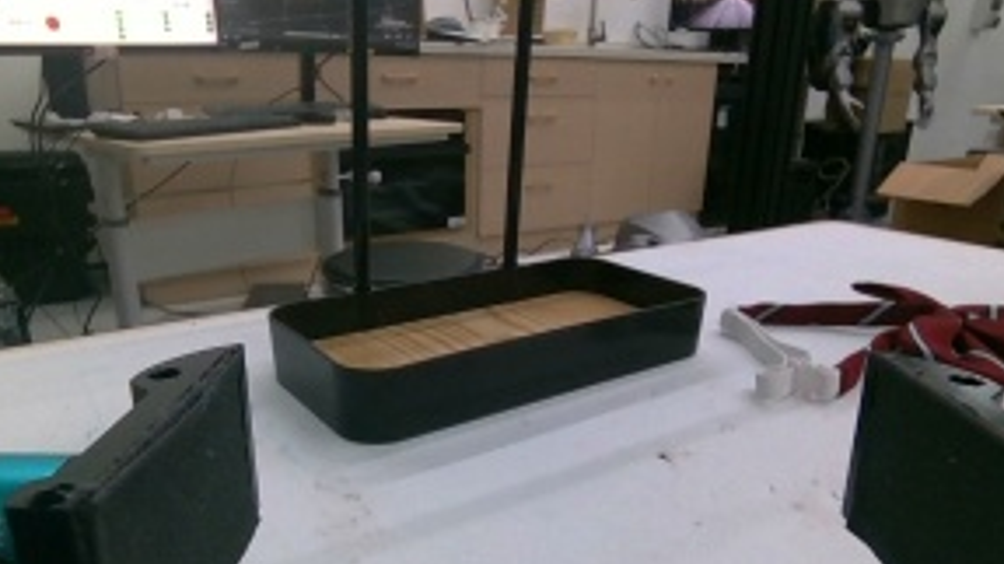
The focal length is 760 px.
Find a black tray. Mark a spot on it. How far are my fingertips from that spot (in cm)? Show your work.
Where the fingertips would meet: pixel (541, 403), depth ≈ 11.4 cm
Black tray: pixel (495, 352), depth ≈ 30.1 cm
Forward = object depth - fingertip depth = 30.1 - 11.4 = 18.7 cm
Right of the fingertips ≈ -0.2 cm
Down from the fingertips ≈ -0.8 cm
Total distance = √(forward² + right² + down²) = √(18.7² + (-0.2)² + (-0.8)²) = 18.7 cm
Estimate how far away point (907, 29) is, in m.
3.298
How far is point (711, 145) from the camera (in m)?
3.627
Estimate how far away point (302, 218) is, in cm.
203.8
